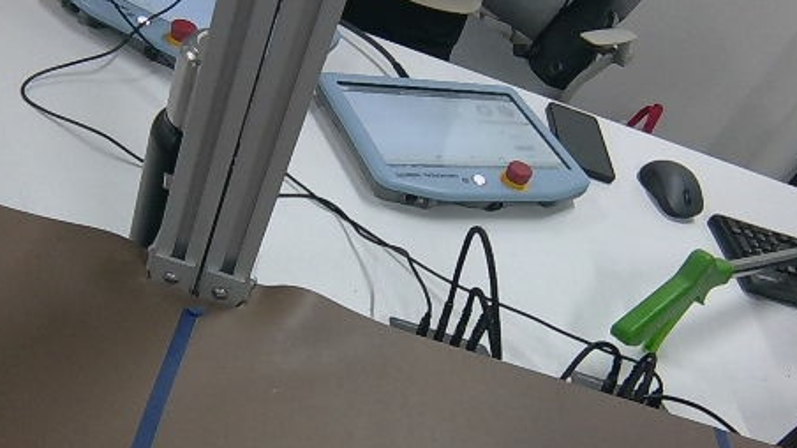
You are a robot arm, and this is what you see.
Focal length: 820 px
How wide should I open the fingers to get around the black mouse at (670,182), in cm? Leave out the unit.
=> 8.0
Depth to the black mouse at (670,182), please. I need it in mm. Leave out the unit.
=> 947
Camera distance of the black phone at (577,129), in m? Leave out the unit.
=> 0.990
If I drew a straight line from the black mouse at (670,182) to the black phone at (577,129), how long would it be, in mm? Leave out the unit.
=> 126
